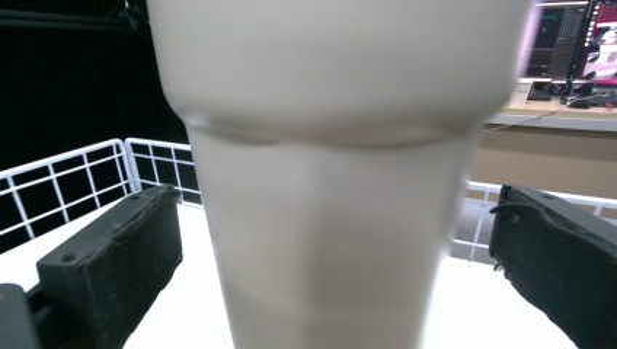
depth to point (498, 127) (meters): 1.30
